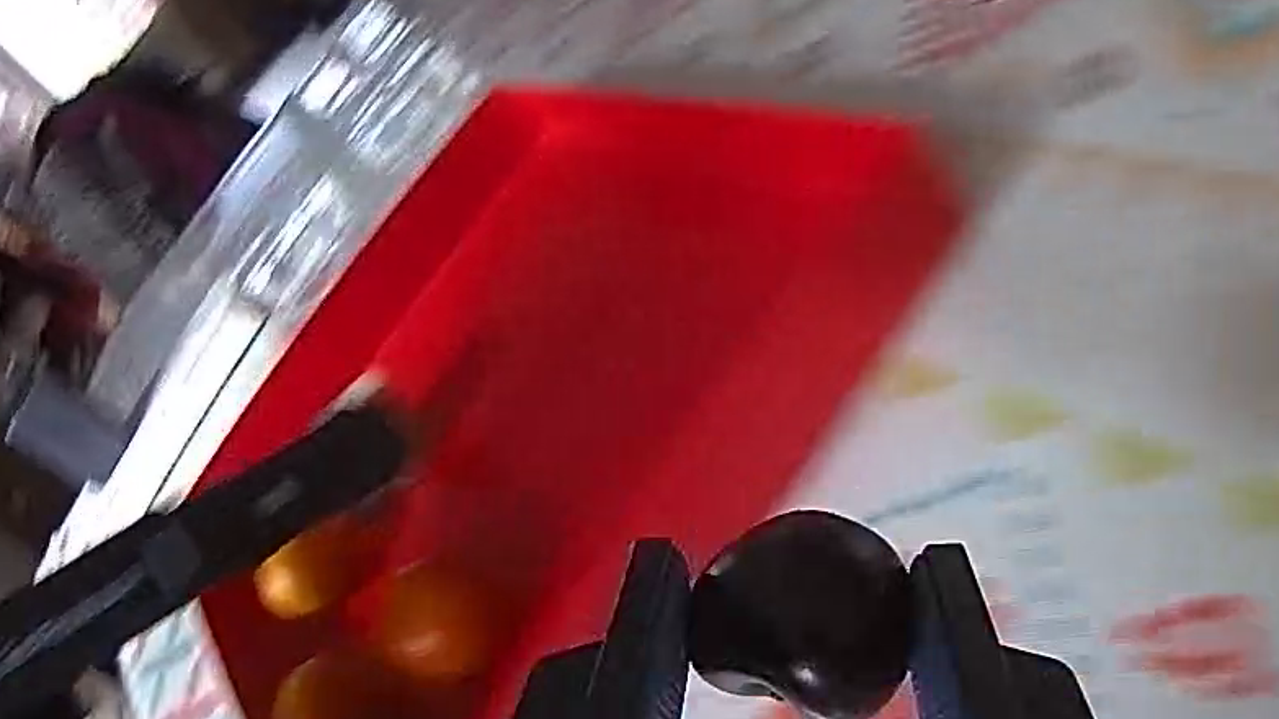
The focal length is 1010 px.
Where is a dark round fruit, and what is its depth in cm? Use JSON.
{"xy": [804, 629], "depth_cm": 10.9}
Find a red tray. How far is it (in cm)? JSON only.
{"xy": [706, 229], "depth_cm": 31.0}
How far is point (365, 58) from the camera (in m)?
0.71
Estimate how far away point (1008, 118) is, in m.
0.27
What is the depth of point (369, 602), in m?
0.29
